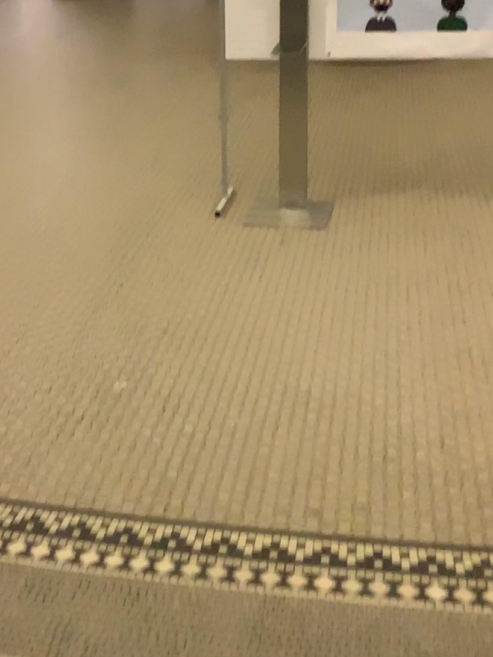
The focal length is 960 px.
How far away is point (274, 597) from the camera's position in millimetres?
2273

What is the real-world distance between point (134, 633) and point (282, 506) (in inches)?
22.0

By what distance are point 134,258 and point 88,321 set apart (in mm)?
621

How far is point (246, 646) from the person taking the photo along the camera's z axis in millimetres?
2131

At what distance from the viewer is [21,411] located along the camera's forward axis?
3008 mm

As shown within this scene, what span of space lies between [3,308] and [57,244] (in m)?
0.64

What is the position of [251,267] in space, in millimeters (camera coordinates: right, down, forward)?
(22, -261, 4086)

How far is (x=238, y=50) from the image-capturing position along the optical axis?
14.5ft

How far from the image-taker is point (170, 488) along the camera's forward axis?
8.67 feet

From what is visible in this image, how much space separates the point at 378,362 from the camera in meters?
3.32

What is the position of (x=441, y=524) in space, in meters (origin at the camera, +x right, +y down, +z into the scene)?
(0.49, 0.49, 2.50)

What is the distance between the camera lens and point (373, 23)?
4.35 meters

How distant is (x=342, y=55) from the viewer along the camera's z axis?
435 cm

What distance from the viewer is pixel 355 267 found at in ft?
13.5

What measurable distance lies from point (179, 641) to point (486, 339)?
5.83ft

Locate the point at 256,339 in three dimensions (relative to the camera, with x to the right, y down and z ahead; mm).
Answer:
(34, 37, 3470)

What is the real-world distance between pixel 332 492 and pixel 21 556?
0.82 m
